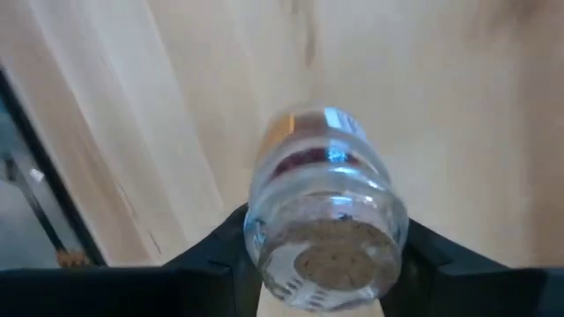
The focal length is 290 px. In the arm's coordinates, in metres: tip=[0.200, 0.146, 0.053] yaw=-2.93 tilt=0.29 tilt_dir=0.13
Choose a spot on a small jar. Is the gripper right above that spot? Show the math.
Small jar: pixel (328, 219)
Spot straight below the gripper: (314, 207)
Gap right in the image ≈ 0.011 m
Gap up in the image ≈ 0.021 m, ignoring height (the point only appears below the landing spot because of the viewpoint)
Image right, in the arm's axes = (cos(yaw), sin(yaw)) = (cos(-2.93), sin(-2.93)) = (-0.978, -0.210)
Image up, in the arm's axes = (-sin(yaw), cos(yaw)) = (0.210, -0.978)
Move = gap right × image right + gap up × image up = 0.011 × (-0.978, -0.210) + 0.021 × (0.210, -0.978) = (-0.006, -0.023) m
New position = tip + move = (0.200, 0.146) + (-0.006, -0.023) = (0.194, 0.123) m
Distance to move = √((-0.006)² + (-0.023)²) = 0.024 m
Lined up (within 0.02 m)? 0.024 ≥ 0.02, so no
